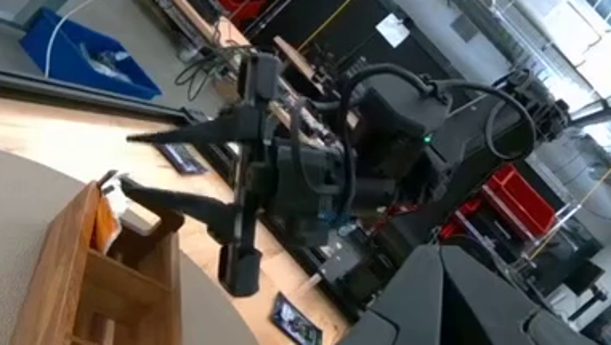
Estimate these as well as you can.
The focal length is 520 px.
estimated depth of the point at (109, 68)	284.5 cm
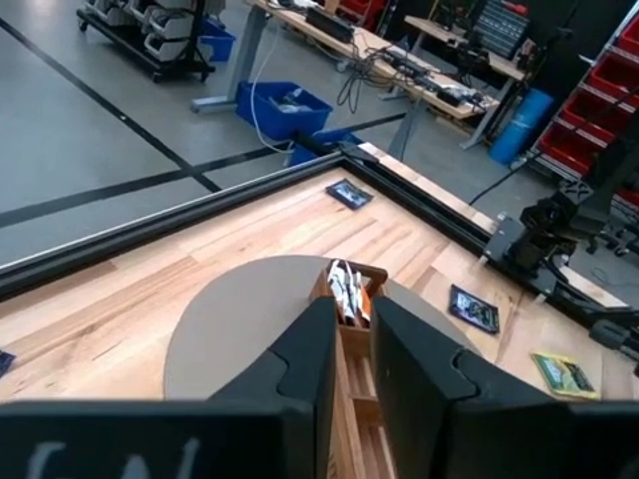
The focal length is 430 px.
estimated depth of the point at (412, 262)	64.9 cm
